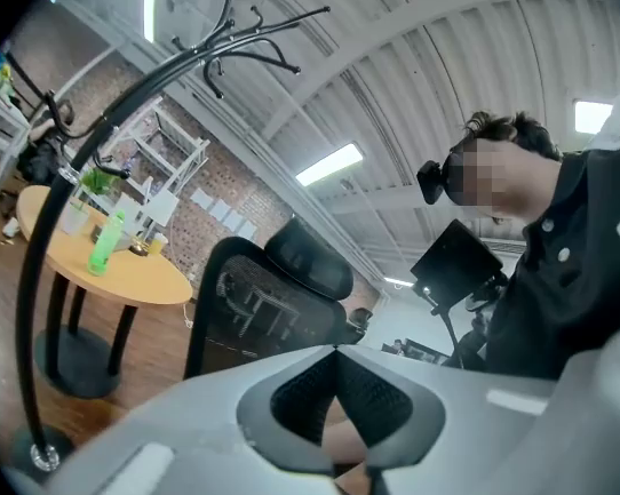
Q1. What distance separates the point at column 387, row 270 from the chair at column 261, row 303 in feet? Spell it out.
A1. fourteen feet

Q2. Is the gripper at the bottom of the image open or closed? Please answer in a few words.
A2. Closed, with its fingertips meeting.

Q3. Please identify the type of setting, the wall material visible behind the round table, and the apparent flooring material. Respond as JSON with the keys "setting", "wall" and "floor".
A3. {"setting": "indoor workspace", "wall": "brick", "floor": "wood"}

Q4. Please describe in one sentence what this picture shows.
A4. The picture shows a tilted wide-angle view of an indoor workspace, with a gripper in the foreground, a person in a dark shirt wearing a head-mounted device on the right, a black mesh office chair in the middle, and a black coat stand and a round table holding a green bottle on the left.

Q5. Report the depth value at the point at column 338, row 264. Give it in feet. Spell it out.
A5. two feet

